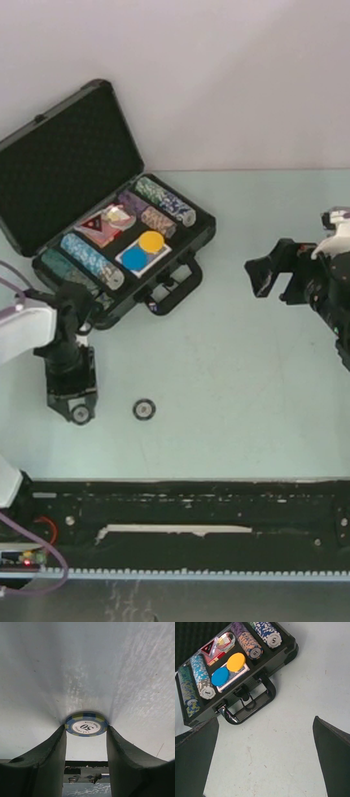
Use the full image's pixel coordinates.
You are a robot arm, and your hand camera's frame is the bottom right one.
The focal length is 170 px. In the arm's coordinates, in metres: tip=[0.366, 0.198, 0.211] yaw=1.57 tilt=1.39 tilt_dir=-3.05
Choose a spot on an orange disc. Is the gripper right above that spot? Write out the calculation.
Orange disc: at (235, 662)
Going straight down, the gripper lands at: (314, 757)
Offset right in the image ≈ -0.142 m
Offset up in the image ≈ 0.216 m
Image right, in the arm's axes = (cos(yaw), sin(yaw)) = (cos(1.57), sin(1.57)) = (0.001, 1.000)
Image up, in the arm's axes = (-sin(yaw), cos(yaw)) = (-1.000, 0.001)
Move = offset right · image right + offset up · image up = -0.142 · (0.001, 1.000) + 0.216 · (-1.000, 0.001) = (-0.216, -0.142) m
Target = tip + move = (0.366, 0.198) + (-0.216, -0.142) = (0.150, 0.056) m
Distance to move = √((-0.216)² + (-0.142)²) = 0.258 m
Lined up (within 0.02 m)? 0.258 ≥ 0.02, so no
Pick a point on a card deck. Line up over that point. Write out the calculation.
Card deck: at (234, 678)
Going straight down, the gripper lands at: (314, 757)
Offset right in the image ≈ -0.148 m
Offset up in the image ≈ 0.178 m
Image right, in the arm's axes = (cos(yaw), sin(yaw)) = (cos(1.57), sin(1.57)) = (0.001, 1.000)
Image up, in the arm's axes = (-sin(yaw), cos(yaw)) = (-1.000, 0.001)
Move = offset right · image right + offset up · image up = -0.148 · (0.001, 1.000) + 0.178 · (-1.000, 0.001) = (-0.178, -0.148) m
Target = tip + move = (0.366, 0.198) + (-0.178, -0.148) = (0.188, 0.050) m
Distance to move = √((-0.178)² + (-0.148)²) = 0.231 m
Lined up before the move (within 0.02 m)? 0.231 ≥ 0.02, so no
